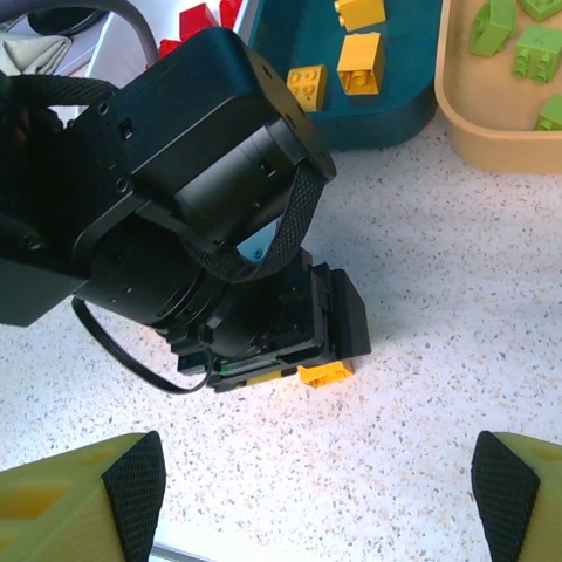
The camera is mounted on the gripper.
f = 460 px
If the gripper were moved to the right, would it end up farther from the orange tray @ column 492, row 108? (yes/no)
no

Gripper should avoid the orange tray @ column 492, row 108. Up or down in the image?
down

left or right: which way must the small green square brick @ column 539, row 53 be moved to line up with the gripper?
left

